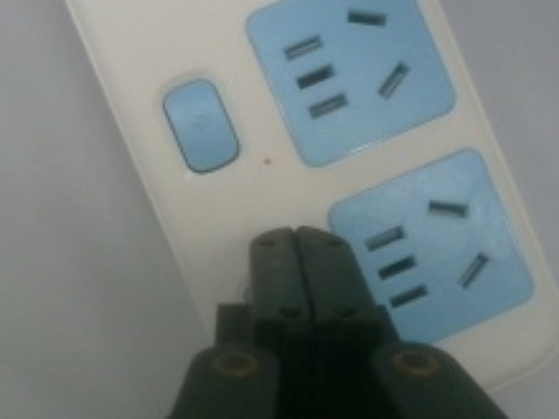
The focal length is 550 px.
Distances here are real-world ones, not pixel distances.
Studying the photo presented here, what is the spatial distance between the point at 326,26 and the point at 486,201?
4.8cm

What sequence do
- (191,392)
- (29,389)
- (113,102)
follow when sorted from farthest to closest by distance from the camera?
1. (29,389)
2. (113,102)
3. (191,392)

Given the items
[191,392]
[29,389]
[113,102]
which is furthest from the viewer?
[29,389]

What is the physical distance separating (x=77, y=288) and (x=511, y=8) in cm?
13.2

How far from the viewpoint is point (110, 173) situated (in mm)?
138

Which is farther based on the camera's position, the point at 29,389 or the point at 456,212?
the point at 29,389

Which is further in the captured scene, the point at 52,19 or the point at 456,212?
the point at 52,19

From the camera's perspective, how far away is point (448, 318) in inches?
4.46

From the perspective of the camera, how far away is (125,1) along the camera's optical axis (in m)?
0.11

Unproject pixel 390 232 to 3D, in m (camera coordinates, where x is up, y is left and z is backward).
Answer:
(-0.005, -0.022, -0.114)

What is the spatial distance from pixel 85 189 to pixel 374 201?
7.3 centimetres

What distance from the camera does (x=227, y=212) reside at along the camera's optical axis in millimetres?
111

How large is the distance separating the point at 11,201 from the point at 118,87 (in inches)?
1.92

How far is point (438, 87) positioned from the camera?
0.376 feet

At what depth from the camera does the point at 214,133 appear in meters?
0.11

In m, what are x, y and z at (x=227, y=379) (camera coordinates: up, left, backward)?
(-0.021, 0.007, -0.067)

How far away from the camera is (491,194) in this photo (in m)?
0.12

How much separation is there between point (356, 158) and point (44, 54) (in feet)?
0.28

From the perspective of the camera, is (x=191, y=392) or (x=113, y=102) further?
(x=113, y=102)

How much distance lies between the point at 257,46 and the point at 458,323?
0.227 ft

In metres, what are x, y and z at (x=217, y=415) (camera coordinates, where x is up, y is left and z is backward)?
(-0.023, 0.007, -0.061)

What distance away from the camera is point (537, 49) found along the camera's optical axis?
0.15m

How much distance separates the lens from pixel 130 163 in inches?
5.46
